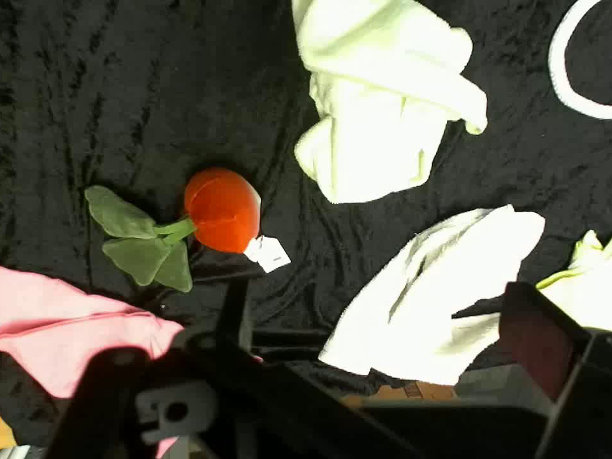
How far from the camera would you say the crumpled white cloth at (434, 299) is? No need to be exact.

59 centimetres

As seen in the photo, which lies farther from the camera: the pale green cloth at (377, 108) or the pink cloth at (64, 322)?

The pink cloth

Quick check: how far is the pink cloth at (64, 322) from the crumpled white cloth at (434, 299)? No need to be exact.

44 centimetres

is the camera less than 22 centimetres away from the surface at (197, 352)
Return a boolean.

True

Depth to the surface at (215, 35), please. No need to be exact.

42 centimetres

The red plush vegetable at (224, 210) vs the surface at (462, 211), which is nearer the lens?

The red plush vegetable at (224, 210)

